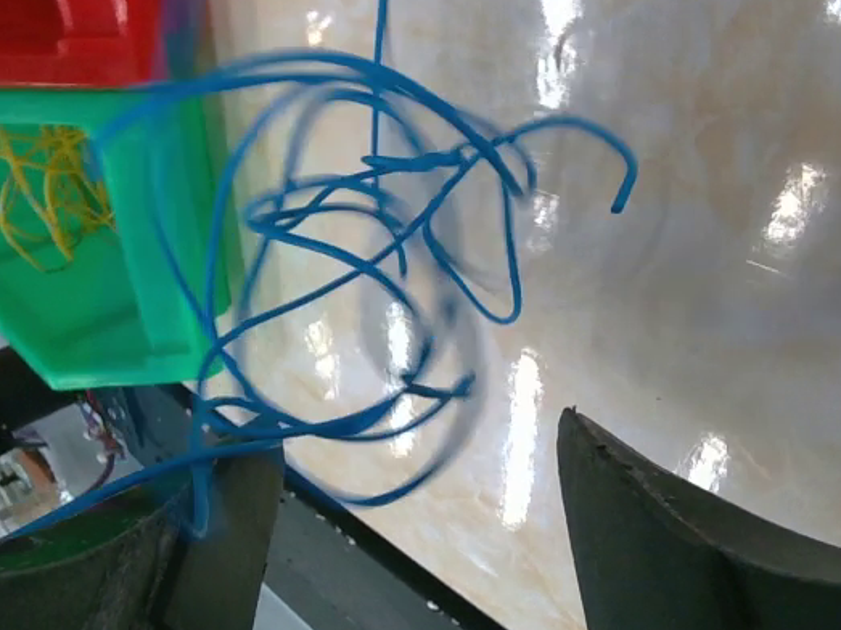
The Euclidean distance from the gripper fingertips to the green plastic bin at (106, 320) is 19.7 cm.
